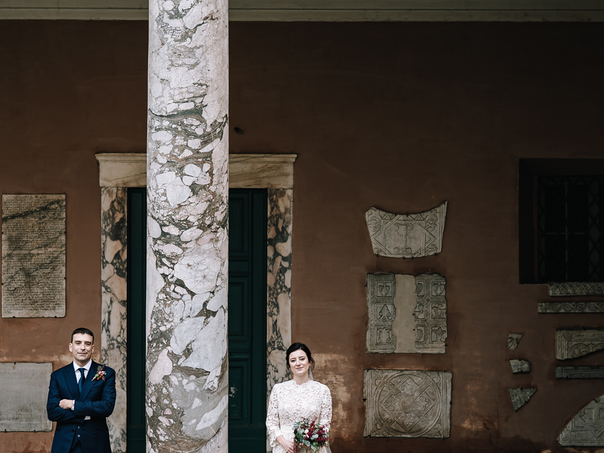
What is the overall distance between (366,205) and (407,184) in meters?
0.48

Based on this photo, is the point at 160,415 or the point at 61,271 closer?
the point at 160,415

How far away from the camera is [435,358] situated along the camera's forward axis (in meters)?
9.34

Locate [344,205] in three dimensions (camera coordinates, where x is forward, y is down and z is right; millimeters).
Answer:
(9355, -214, 433)

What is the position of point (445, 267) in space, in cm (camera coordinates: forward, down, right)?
(945, 43, 147)

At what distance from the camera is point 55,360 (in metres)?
8.84

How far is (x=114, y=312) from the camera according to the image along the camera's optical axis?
29.2ft

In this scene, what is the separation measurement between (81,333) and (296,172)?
444 cm

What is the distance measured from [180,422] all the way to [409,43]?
5655mm

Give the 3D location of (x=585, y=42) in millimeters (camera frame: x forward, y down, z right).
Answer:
(9849, -1908, 2938)

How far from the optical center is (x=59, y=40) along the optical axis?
9.10 meters

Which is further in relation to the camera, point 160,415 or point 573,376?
point 573,376

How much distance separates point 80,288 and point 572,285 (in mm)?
5045

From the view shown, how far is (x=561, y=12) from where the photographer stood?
9789 mm

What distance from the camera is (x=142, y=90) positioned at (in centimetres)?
914

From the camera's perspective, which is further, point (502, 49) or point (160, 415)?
point (502, 49)

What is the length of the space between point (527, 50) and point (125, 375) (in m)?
5.37

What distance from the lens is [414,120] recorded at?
9545 millimetres

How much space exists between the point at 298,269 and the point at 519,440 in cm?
288

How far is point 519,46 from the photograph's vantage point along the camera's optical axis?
9.74m

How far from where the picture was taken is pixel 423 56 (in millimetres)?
9590
